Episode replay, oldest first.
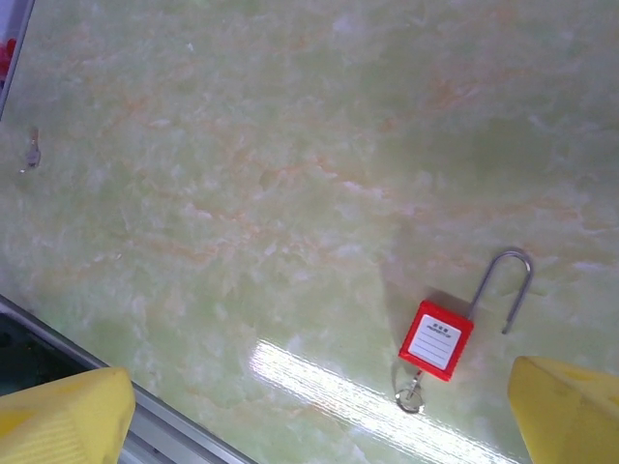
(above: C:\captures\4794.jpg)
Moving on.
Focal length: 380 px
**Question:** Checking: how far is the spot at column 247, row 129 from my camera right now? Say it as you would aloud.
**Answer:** fourteen inches

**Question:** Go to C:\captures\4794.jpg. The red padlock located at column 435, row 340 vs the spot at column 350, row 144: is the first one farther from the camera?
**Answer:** no

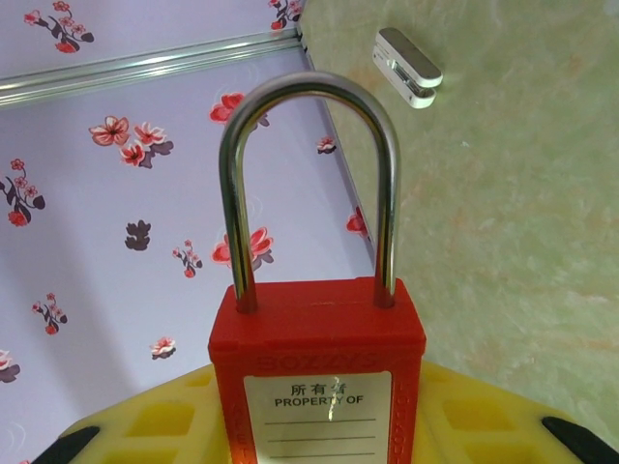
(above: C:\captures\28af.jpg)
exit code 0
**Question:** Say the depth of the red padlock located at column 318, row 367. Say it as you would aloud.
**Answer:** three inches

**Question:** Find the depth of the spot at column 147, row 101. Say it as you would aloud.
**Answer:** twenty-eight inches

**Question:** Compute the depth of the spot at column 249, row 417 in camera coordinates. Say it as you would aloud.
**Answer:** three inches

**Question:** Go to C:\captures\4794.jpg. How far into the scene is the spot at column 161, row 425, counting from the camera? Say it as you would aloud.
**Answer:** fifteen inches

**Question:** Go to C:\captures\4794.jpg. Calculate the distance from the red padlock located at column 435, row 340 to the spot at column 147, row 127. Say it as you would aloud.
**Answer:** fourteen inches

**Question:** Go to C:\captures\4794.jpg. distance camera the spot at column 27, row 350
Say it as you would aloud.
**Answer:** seventeen inches

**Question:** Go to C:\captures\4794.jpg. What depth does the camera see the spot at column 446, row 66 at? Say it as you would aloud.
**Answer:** twelve inches

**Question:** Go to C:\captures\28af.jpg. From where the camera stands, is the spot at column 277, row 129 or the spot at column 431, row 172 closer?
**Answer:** the spot at column 431, row 172

